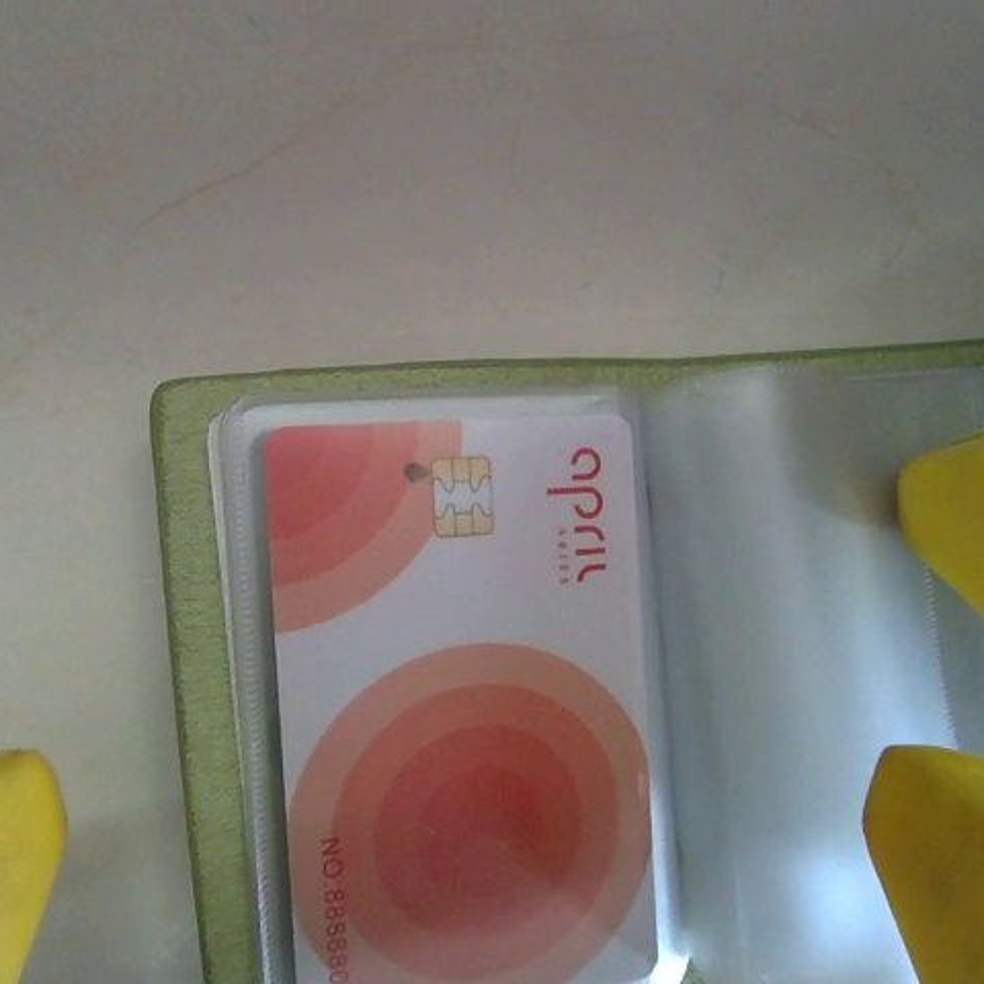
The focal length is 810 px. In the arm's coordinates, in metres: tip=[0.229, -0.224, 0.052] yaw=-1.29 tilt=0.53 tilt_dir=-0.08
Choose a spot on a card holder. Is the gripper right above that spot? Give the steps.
Card holder: pixel (550, 626)
Where the gripper would land: (429, 740)
Error right in the image ≈ 0.019 m
Error up in the image ≈ 0.015 m
Image right, in the arm's axes = (cos(yaw), sin(yaw)) = (cos(-1.29), sin(-1.29)) = (0.277, -0.961)
Image up, in the arm's axes = (-sin(yaw), cos(yaw)) = (0.961, 0.277)
Move = error right × image right + error up × image up = 0.019 × (0.277, -0.961) + 0.015 × (0.961, 0.277) = (0.020, -0.014) m
New position = tip + move = (0.229, -0.224) + (0.020, -0.014) = (0.249, -0.238) m
Length of the move = √(0.020² + (-0.014)²) = 0.024 m
Lined up (within 0.02 m)? 0.024 ≥ 0.02, so no
